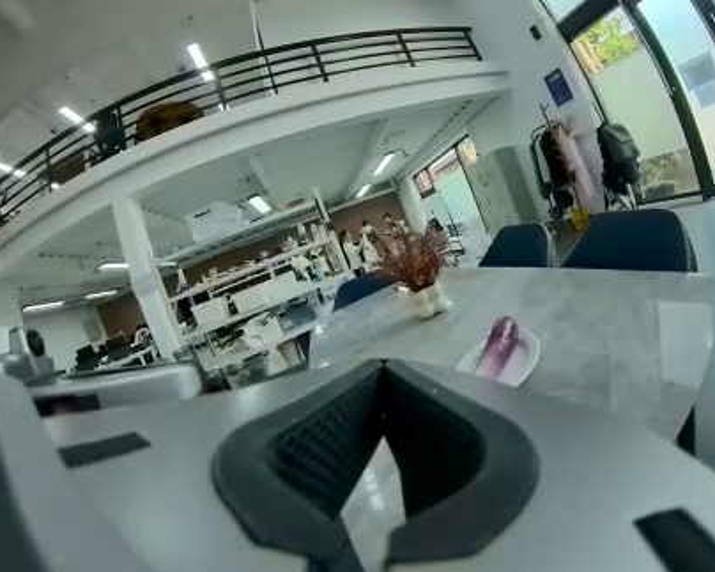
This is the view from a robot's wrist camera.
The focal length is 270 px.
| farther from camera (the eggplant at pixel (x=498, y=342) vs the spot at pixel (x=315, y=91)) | spot at pixel (x=315, y=91) |
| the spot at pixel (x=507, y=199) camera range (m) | 3.66 |
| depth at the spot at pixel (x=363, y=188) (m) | 5.32 |
